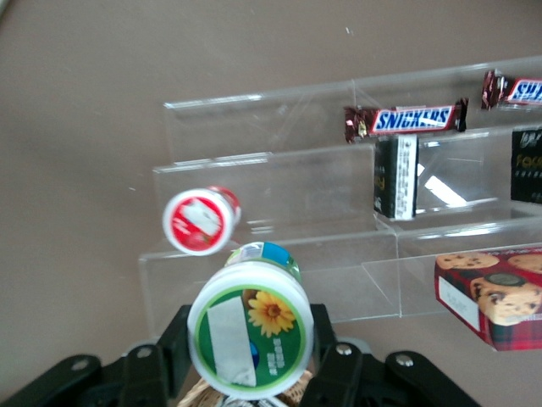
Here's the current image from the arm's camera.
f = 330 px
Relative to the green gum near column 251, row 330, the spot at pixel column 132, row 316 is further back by 32 cm.
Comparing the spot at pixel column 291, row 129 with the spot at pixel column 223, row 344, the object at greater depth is the spot at pixel column 291, row 129.
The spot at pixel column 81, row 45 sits 42 cm from the camera.
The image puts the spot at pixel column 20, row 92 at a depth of 42 cm.
